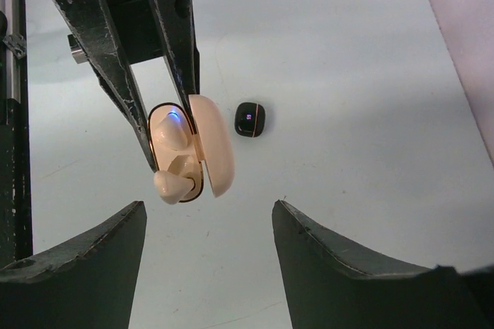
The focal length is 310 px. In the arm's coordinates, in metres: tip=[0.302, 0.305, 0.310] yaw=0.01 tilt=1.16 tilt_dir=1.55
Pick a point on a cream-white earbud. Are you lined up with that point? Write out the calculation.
Cream-white earbud: at (173, 185)
Spot straight below the gripper: (196, 239)
Offset right in the picture: about -0.017 m
Offset up in the picture: about 0.010 m
Picture right, in the arm's axes = (cos(yaw), sin(yaw)) = (cos(0.01), sin(0.01)) = (1.000, 0.010)
Picture up, in the arm's axes = (-sin(yaw), cos(yaw)) = (-0.010, 1.000)
Move = offset right * picture right + offset up * picture up = -0.017 * (1.000, 0.010) + 0.010 * (-0.010, 1.000) = (-0.017, 0.010) m
Goal = tip + move = (0.302, 0.305) + (-0.017, 0.010) = (0.285, 0.315) m
Distance to move = sqrt((-0.017)^2 + 0.010^2) = 0.01972 m
Lined up (within 0.02 m)? 0.01972 < 0.02, so yes
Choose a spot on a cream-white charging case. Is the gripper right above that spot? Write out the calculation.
Cream-white charging case: at (190, 141)
Spot straight below the gripper: (196, 239)
Offset right in the picture: about -0.010 m
Offset up in the picture: about 0.033 m
Picture right, in the arm's axes = (cos(yaw), sin(yaw)) = (cos(0.01), sin(0.01)) = (1.000, 0.010)
Picture up, in the arm's axes = (-sin(yaw), cos(yaw)) = (-0.010, 1.000)
Move = offset right * picture right + offset up * picture up = -0.010 * (1.000, 0.010) + 0.033 * (-0.010, 1.000) = (-0.010, 0.033) m
Goal = tip + move = (0.302, 0.305) + (-0.010, 0.033) = (0.292, 0.338) m
Distance to move = sqrt((-0.010)^2 + 0.033^2) = 0.034 m
Lined up (within 0.02 m)? 0.034 >= 0.02, so no
